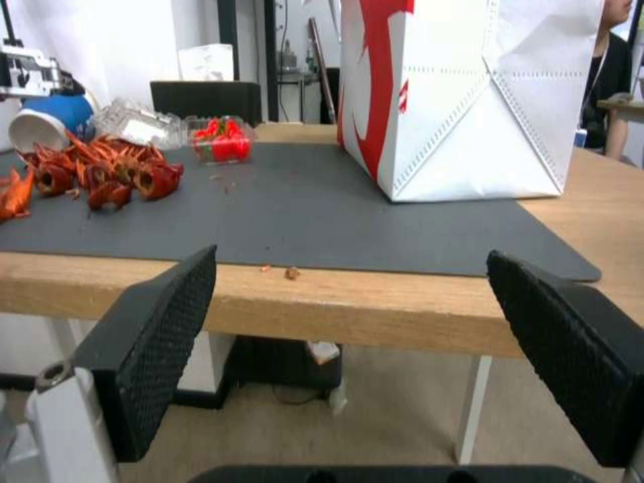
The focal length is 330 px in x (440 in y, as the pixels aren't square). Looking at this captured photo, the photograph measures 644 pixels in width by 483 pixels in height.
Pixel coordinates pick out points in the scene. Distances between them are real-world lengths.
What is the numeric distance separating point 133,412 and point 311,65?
2.837 meters

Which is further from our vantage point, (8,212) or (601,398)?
(8,212)

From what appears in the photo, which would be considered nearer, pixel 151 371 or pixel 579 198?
pixel 151 371

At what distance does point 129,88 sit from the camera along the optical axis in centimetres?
80.8

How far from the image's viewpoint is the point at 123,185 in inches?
13.65

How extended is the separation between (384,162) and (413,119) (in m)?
0.044

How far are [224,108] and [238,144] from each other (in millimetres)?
317

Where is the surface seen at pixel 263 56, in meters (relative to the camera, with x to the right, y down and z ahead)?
(-0.253, -0.590, 1.361)

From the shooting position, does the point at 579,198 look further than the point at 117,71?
No

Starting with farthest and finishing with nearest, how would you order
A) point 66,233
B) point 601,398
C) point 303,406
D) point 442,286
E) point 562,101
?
1. point 303,406
2. point 562,101
3. point 66,233
4. point 442,286
5. point 601,398

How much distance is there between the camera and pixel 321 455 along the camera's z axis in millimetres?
1053

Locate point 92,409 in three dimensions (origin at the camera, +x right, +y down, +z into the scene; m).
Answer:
(-0.045, 0.024, 0.063)

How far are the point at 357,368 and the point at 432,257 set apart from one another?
1.172m

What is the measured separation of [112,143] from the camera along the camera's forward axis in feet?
1.359

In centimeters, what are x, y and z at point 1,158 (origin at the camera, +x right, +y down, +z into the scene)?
(-49.1, -9.8, 49.1)

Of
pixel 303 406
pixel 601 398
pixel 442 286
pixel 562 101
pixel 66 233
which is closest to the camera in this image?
pixel 601 398

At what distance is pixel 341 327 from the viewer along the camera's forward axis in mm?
195

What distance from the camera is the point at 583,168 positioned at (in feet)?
1.506

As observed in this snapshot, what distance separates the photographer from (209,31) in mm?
955

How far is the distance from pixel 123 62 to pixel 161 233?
703 mm

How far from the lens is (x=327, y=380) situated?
119.5 cm

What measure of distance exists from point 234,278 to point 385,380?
1.187 meters

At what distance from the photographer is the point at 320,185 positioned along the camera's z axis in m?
0.382
